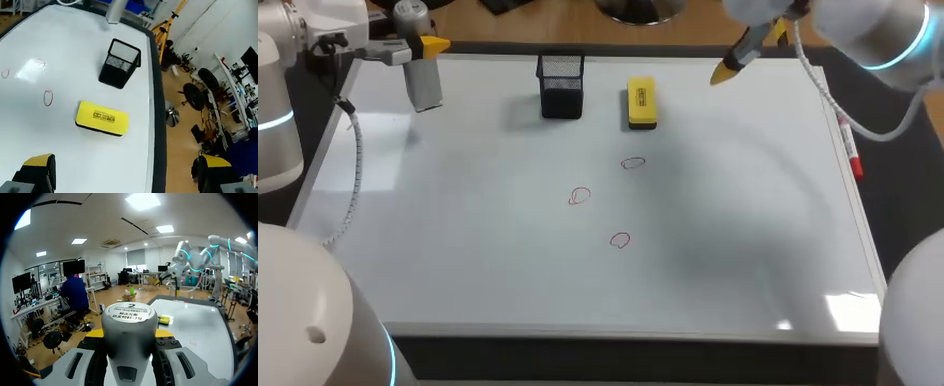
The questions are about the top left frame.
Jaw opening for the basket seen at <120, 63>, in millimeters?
69 millimeters
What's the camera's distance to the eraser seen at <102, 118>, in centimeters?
25.2 centimeters
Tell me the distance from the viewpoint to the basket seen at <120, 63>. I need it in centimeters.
27.2 centimeters
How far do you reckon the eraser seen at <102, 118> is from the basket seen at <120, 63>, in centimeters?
12.4 centimeters
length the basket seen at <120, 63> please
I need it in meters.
0.119 meters
